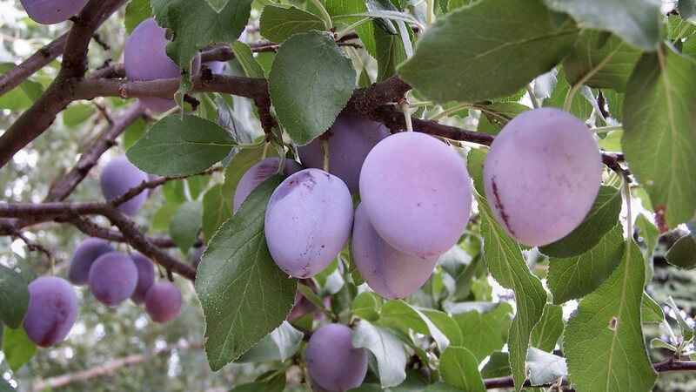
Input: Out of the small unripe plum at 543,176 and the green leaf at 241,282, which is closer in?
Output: The small unripe plum.
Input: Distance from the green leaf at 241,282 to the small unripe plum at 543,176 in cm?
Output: About 11.9 centimetres.
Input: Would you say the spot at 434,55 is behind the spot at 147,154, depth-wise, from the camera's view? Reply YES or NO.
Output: NO.
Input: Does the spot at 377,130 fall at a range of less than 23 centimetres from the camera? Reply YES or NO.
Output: NO.
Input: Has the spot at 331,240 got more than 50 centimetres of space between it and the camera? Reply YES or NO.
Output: NO.
